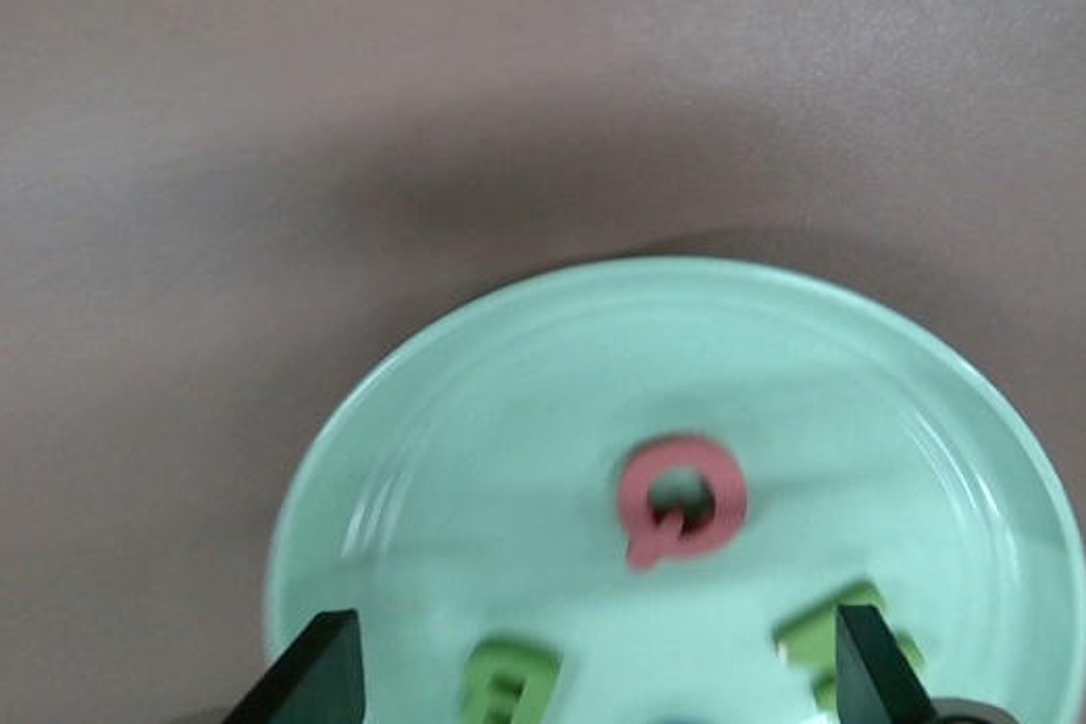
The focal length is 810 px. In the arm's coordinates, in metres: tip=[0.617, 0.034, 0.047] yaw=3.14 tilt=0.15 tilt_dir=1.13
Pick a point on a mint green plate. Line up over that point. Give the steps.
Mint green plate: pixel (400, 450)
Spot straight below the gripper: (618, 517)
Error right in the picture ≈ -0.055 m
Error up in the picture ≈ 0.019 m
Picture right, in the arm's axes = (cos(yaw), sin(yaw)) = (cos(3.14), sin(3.14)) = (-1.000, 0.002)
Picture up, in the arm's axes = (-sin(yaw), cos(yaw)) = (-0.002, -1.000)
Move = error right * picture right + error up * picture up = -0.055 * (-1.000, 0.002) + 0.019 * (-0.002, -1.000) = (0.055, -0.019) m
New position = tip + move = (0.617, 0.034) + (0.055, -0.019) = (0.672, 0.015) m
Distance to move = sqrt(0.055^2 + (-0.019)^2) = 0.058 m
Lined up to begin with (within 0.02 m)? 0.058 >= 0.02, so no
